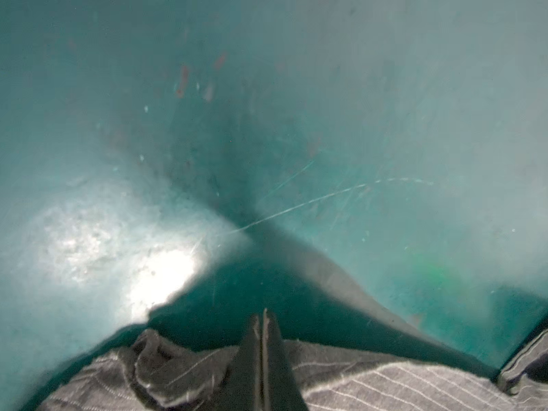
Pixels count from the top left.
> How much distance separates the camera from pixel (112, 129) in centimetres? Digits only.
8.2
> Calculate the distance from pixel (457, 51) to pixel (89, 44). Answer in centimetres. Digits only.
15.9
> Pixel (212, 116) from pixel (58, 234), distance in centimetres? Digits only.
7.6
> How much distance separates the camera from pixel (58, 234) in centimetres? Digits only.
8.8
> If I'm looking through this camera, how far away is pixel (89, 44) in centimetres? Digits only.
7.2
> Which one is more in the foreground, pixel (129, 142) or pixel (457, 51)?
pixel (129, 142)
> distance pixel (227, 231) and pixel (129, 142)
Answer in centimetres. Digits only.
5.4
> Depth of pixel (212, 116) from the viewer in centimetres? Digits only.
9.1
